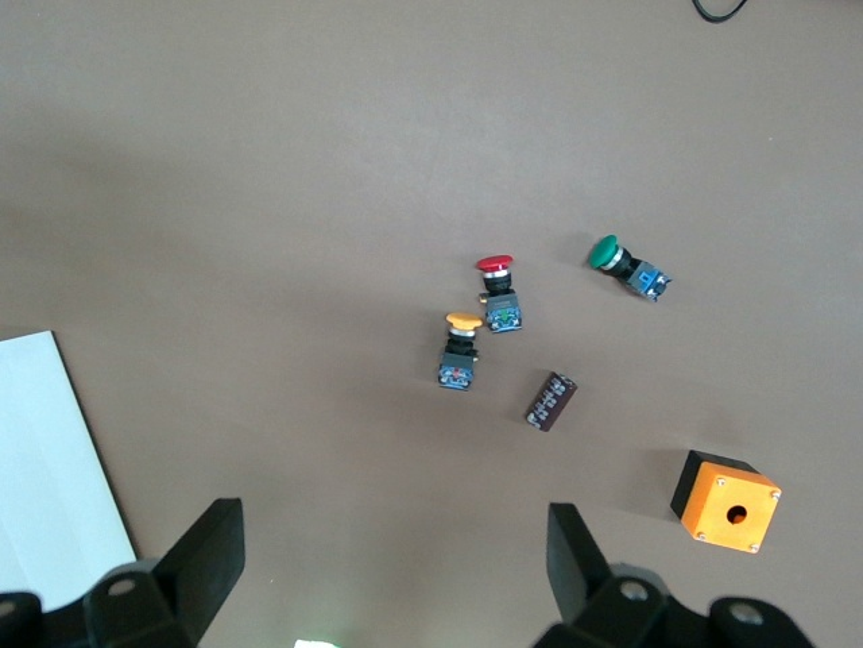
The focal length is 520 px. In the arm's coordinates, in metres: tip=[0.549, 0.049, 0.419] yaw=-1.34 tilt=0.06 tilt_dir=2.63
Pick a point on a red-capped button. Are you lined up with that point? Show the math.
Red-capped button: at (492, 263)
Where the gripper would land: (437, 317)
Error right in the image ≈ 0.058 m
Error up in the image ≈ 0.060 m
Image right, in the arm's axes = (cos(yaw), sin(yaw)) = (cos(-1.34), sin(-1.34)) = (0.229, -0.973)
Image up, in the arm's axes = (-sin(yaw), cos(yaw)) = (0.973, 0.229)
Move = error right × image right + error up × image up = 0.058 × (0.229, -0.973) + 0.060 × (0.973, 0.229) = (0.072, -0.043) m
Goal = tip + move = (0.549, 0.049) + (0.072, -0.043) = (0.621, 0.006) m
Length of the move = √(0.072² + (-0.043)²) = 0.084 m
Lined up (within 0.02 m)? 0.084 ≥ 0.02, so no
